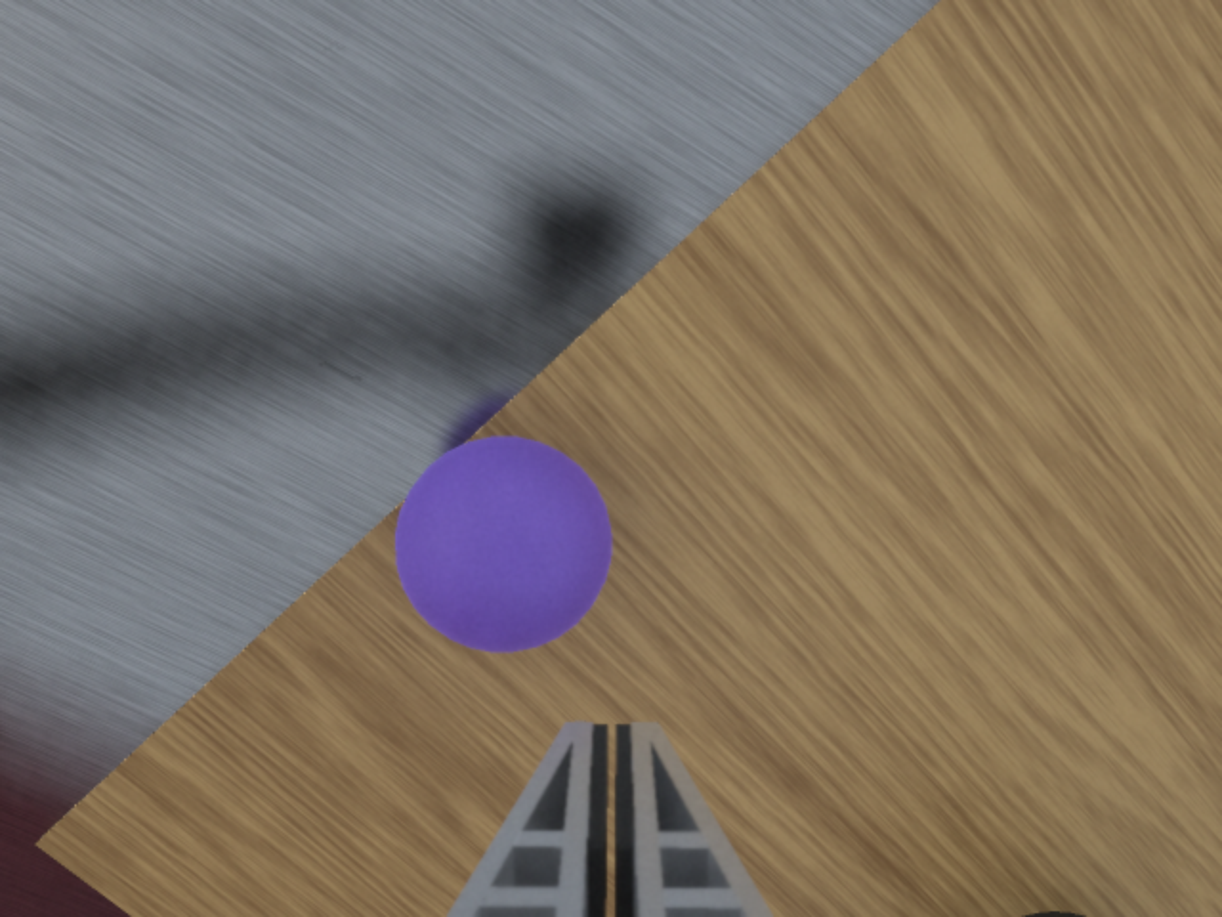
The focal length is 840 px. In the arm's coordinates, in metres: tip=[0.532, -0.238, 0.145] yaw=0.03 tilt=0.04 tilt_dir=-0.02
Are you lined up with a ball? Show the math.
Ball: pixel (503, 543)
Spot straight below the gripper: (600, 591)
Offset right in the image ≈ -0.017 m
Offset up in the image ≈ 0.016 m
Image right, in the arm's axes = (cos(yaw), sin(yaw)) = (cos(0.03), sin(0.03)) = (1.000, 0.030)
Image up, in the arm's axes = (-sin(yaw), cos(yaw)) = (-0.030, 1.000)
Move = offset right × image right + offset up × image up = -0.017 × (1.000, 0.030) + 0.016 × (-0.030, 1.000) = (-0.017, 0.015) m
Goal = tip + move = (0.532, -0.238) + (-0.017, 0.015) = (0.515, -0.223) m
Length of the move = √((-0.017)² + 0.015²) = 0.023 m
Lined up (within 0.02 m)? 0.023 ≥ 0.02, so no
